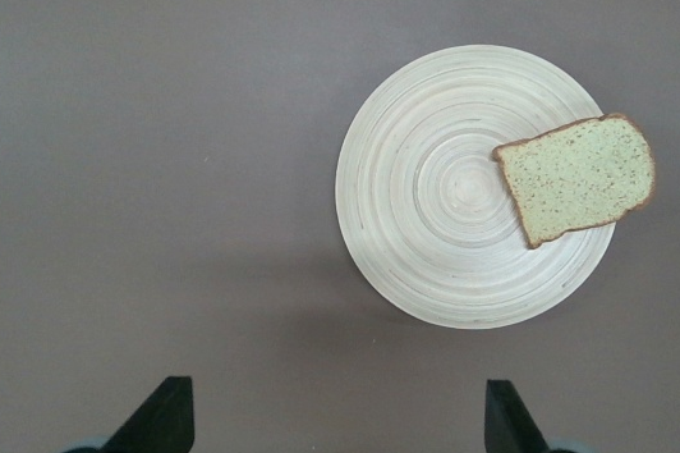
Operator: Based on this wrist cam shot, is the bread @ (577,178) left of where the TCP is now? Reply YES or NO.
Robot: NO
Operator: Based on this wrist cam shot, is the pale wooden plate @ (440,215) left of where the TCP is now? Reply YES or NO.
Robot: NO
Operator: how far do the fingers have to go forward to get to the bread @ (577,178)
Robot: 34.8 cm or so.
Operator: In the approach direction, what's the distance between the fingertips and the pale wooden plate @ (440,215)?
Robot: Looks like 38.6 cm.
